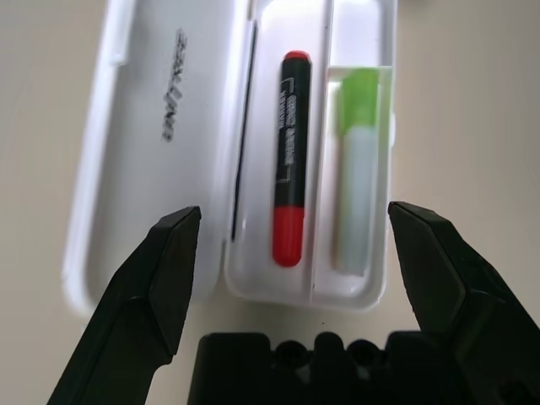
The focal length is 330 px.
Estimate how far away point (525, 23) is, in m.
0.195
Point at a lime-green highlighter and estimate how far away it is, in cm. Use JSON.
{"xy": [359, 93], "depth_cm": 18.0}
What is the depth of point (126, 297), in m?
0.077
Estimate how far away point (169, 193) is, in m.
0.149
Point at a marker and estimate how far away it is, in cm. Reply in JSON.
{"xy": [293, 117], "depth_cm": 18.9}
